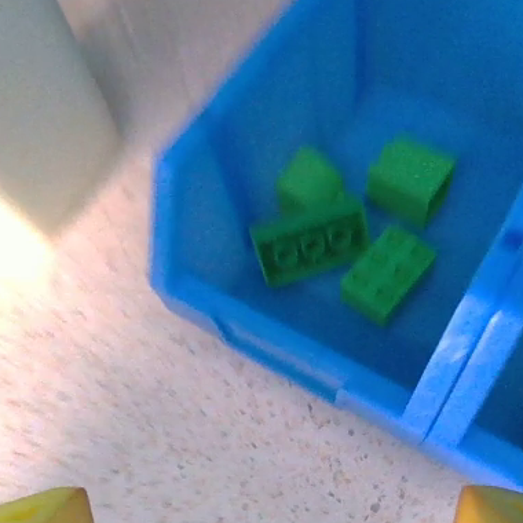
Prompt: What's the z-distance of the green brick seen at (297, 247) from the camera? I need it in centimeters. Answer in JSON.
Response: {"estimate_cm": 30.4}

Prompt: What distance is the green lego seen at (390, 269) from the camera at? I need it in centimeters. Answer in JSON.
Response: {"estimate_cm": 29.6}

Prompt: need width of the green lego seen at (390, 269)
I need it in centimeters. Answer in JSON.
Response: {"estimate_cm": 3.2}

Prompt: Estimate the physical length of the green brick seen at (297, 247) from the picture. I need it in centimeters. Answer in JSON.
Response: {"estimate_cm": 6.4}

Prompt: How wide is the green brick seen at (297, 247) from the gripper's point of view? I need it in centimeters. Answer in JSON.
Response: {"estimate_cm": 3.6}

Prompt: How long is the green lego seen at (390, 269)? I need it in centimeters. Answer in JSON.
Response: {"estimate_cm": 5.2}

